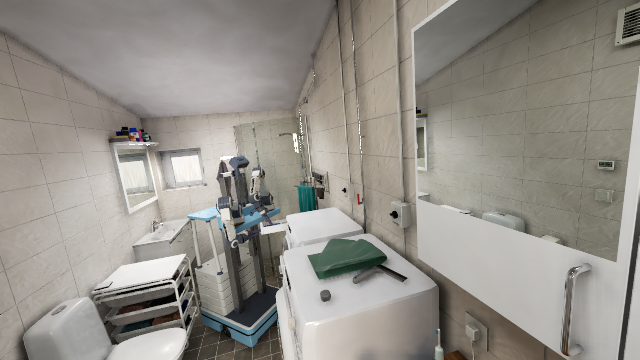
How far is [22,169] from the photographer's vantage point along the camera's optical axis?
1412mm

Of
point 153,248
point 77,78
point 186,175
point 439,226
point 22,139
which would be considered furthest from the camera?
point 186,175

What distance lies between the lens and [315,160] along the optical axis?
268.2cm

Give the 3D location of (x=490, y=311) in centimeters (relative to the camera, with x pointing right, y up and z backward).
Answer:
(52.8, -40.7, -73.7)

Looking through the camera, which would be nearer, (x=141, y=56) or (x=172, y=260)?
(x=141, y=56)

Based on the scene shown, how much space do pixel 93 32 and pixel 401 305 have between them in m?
2.319

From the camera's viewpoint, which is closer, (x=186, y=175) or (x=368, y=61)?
(x=368, y=61)

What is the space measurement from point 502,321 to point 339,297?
1.654 feet

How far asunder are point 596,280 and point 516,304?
15.7 centimetres

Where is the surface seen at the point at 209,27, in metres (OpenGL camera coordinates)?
(-0.750, 1.035, -1.616)

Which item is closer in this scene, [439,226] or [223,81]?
[439,226]

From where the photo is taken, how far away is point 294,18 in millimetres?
1647

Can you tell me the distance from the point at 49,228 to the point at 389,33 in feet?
7.592

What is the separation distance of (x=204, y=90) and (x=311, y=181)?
1.480m

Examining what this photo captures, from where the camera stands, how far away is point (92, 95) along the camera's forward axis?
84.27 inches

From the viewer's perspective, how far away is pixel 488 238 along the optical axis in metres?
0.509

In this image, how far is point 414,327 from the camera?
89.4cm

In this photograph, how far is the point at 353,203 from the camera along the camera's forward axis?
5.680 ft

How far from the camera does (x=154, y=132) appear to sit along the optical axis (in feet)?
10.024

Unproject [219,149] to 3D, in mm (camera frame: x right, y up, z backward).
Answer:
(-1386, 421, -3283)

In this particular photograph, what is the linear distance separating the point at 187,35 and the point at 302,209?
1.773 meters

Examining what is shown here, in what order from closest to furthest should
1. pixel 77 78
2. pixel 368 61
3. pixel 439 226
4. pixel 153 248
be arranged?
pixel 439 226, pixel 368 61, pixel 77 78, pixel 153 248

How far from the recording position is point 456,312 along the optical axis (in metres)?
0.878
